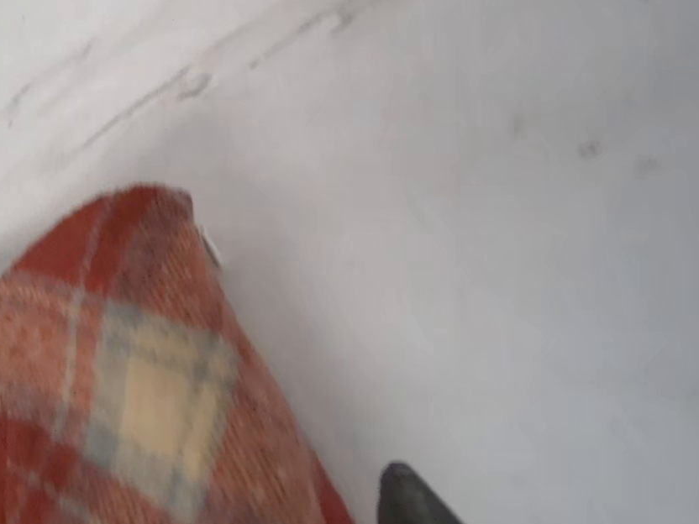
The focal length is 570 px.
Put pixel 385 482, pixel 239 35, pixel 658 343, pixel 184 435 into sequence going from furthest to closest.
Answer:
pixel 239 35 → pixel 658 343 → pixel 184 435 → pixel 385 482

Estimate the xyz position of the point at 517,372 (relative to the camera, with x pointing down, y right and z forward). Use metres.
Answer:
(0.026, 0.041, 0.177)

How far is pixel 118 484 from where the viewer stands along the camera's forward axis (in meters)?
0.151

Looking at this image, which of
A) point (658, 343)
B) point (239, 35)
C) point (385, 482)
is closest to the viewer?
point (385, 482)

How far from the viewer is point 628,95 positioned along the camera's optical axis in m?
0.182

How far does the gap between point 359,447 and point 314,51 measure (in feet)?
0.396

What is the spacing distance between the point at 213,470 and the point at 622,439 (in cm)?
10.0

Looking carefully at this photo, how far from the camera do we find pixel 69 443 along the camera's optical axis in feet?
0.515

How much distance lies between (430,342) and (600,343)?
40 mm

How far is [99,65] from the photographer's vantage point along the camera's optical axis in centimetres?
21.6

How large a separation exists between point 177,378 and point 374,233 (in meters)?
0.074

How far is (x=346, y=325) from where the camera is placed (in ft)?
0.609

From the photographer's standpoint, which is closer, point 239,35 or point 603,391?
point 603,391

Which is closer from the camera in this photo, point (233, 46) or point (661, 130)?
point (661, 130)

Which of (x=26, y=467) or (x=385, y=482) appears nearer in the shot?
(x=385, y=482)

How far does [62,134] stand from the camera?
21.4cm

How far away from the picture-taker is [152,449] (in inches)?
5.93

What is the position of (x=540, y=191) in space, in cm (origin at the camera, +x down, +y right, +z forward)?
(-2.0, 5.0, 18.2)

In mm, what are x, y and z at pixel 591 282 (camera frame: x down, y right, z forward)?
(3, 59, 177)

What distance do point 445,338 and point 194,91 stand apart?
11.8 centimetres

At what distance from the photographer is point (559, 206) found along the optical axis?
181 mm

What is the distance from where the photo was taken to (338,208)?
19.1 centimetres
